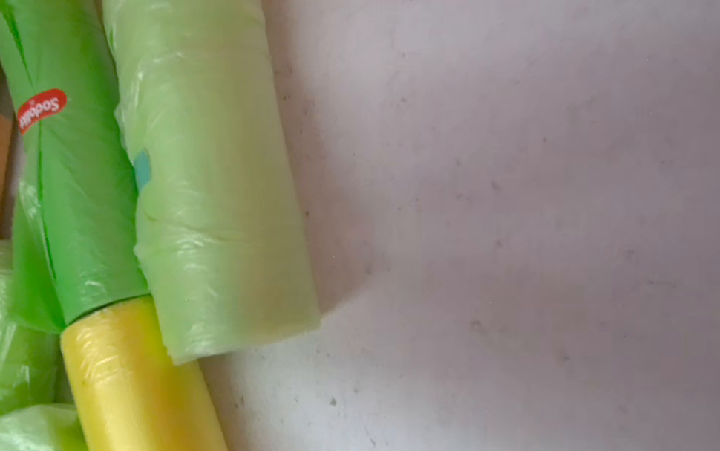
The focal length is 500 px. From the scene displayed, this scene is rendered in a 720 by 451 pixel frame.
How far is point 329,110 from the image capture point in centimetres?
18.2

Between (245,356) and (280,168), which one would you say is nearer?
(280,168)

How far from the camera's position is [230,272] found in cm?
13.9

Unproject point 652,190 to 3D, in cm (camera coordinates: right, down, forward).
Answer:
(7.6, -0.8, 16.3)

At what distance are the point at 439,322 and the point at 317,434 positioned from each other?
55mm

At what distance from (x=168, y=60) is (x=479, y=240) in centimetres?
10.9

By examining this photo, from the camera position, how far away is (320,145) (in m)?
0.18

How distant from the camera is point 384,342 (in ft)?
0.56

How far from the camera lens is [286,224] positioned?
0.15 metres

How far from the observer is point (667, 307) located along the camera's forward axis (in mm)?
159

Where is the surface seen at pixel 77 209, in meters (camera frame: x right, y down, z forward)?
(-0.098, -0.006, 0.156)

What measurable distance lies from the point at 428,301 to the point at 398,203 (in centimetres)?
3.1

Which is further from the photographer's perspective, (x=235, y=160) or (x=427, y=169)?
(x=427, y=169)

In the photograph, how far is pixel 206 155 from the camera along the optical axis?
144 millimetres

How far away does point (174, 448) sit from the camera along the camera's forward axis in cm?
14.9

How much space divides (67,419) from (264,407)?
73 mm

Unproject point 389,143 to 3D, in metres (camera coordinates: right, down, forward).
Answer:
(0.008, -0.026, 0.178)

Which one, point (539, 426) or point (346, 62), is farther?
point (346, 62)

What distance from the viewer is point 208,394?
167 millimetres

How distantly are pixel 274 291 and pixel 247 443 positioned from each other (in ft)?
0.23

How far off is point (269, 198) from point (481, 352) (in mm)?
79
